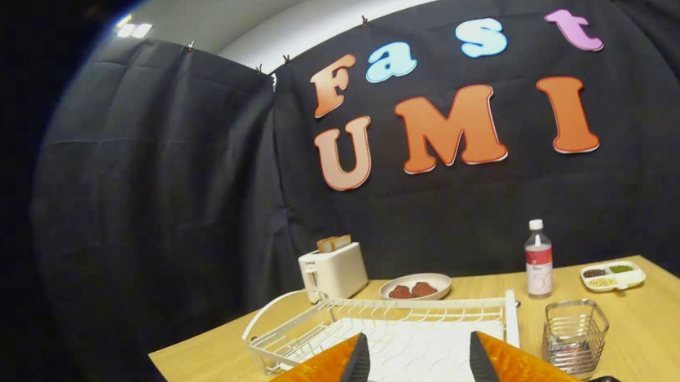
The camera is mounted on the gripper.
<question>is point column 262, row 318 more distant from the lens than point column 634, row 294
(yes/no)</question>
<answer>yes</answer>
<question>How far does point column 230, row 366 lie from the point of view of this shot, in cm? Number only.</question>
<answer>38.4</answer>
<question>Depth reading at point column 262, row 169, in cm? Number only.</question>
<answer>124.1</answer>
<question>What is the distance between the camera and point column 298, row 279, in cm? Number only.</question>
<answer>119.1</answer>
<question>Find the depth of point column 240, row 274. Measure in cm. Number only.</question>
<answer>104.8</answer>
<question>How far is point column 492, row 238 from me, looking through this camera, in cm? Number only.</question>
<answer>70.3</answer>
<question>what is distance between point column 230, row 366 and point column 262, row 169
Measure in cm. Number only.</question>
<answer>99.3</answer>
